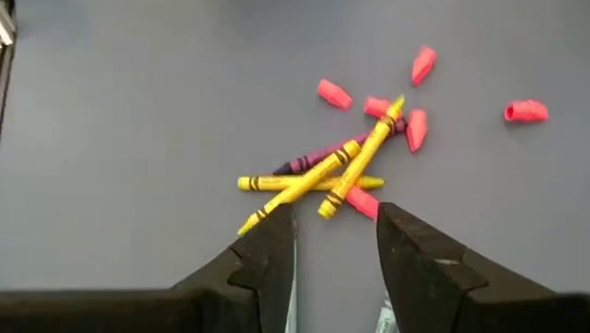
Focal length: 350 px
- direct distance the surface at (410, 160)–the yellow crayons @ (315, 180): 6.1 centimeters
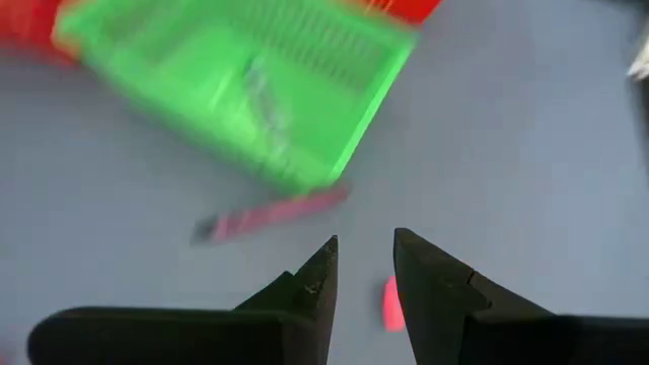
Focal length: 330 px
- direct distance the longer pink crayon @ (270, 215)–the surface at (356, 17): 12.9 centimeters
